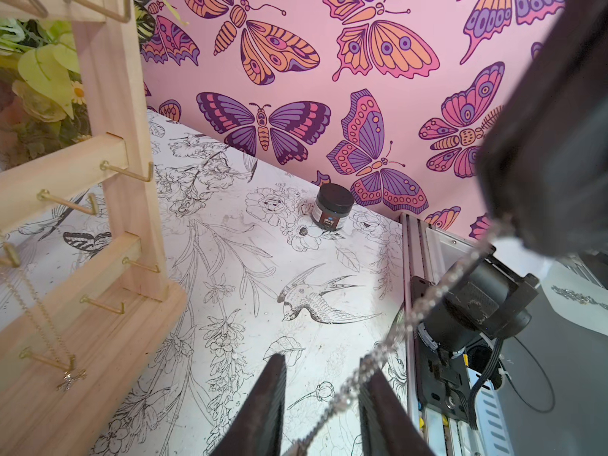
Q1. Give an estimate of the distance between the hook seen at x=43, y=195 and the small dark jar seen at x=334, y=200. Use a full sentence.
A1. The direct distance between the hook seen at x=43, y=195 and the small dark jar seen at x=334, y=200 works out to 14.6 inches.

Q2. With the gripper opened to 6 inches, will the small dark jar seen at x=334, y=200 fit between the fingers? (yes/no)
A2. yes

